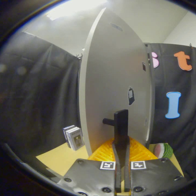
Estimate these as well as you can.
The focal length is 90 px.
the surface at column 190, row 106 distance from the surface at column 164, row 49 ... 34.6 centimetres
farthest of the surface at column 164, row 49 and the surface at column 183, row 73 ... The surface at column 164, row 49
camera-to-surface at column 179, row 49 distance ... 23.9 centimetres
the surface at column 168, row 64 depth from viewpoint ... 28.4 centimetres
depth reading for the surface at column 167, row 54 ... 28.1 centimetres
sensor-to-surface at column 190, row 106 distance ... 22.8 centimetres
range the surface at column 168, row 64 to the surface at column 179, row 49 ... 14.0 centimetres
